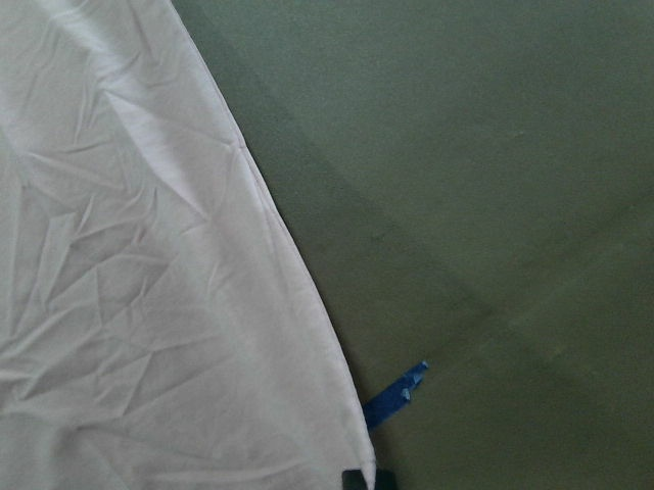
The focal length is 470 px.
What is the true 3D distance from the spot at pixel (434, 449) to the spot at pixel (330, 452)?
Approximately 4.2 cm
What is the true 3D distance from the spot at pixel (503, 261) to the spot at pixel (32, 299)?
Approximately 21.7 cm
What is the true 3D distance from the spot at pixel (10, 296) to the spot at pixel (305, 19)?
Approximately 19.4 cm
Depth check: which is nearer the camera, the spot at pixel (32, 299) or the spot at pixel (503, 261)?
The spot at pixel (503, 261)
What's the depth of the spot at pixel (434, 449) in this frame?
Approximately 18.9 cm
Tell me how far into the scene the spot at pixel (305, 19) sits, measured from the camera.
Approximately 22.1 cm
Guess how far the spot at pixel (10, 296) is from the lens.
Approximately 22.8 cm
